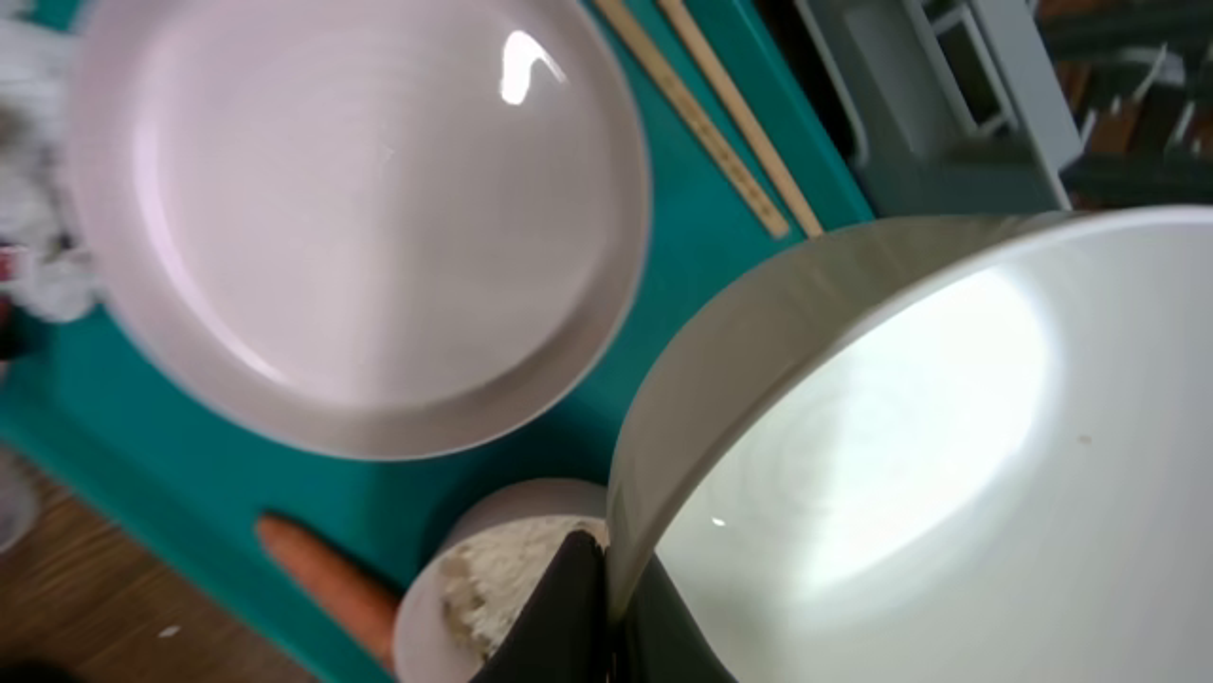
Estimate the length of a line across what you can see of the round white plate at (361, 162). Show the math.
Actual span ≈ 18.4 cm
Edges: (84, 229), (647, 229)
Apparent span = 647 - 84 = 563 px
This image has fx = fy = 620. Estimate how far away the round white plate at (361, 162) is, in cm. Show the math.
Distance from the camera = focal length · actual span / apparent span = 620 · 18.4 / 563 = 20.3 cm
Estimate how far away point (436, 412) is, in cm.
24.3
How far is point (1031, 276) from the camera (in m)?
0.107
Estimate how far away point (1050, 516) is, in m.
0.124
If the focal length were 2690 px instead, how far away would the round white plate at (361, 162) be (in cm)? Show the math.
Distance from the camera = focal length · actual span / apparent span = 2690 · 18.4 / 563 = 87.9 cm
